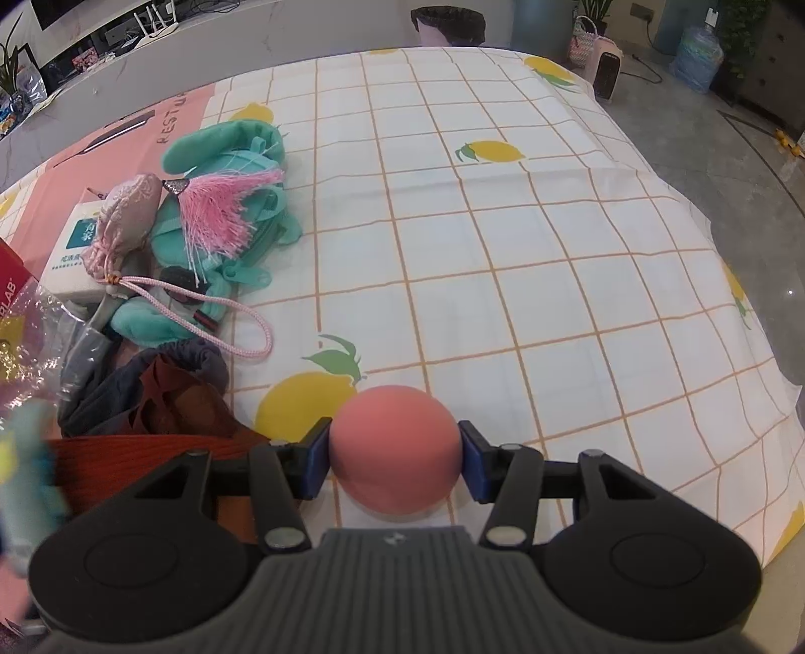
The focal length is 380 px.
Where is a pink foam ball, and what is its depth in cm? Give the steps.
Location: (395, 443)
Edges: (330, 450), (461, 450)
Size in pixels = 461 - 330 = 131 px
Physical size ≈ 4.3 cm
Distance from the camera = focal length × physical size / size in pixels = 380 × 4.3 / 131 = 12.5 cm
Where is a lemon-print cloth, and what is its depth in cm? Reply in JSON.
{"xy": [490, 253], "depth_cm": 21.4}
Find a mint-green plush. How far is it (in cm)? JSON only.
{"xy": [244, 146], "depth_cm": 23.0}
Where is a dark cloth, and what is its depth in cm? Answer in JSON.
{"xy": [101, 412], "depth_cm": 16.4}
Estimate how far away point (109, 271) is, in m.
0.174
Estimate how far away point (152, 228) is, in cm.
19.8
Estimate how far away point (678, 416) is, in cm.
16.4
